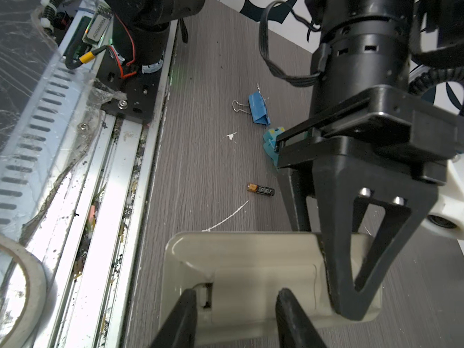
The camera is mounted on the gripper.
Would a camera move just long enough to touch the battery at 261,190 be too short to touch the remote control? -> no
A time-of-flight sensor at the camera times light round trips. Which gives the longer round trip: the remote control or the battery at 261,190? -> the battery
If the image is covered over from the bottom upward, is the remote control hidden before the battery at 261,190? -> yes
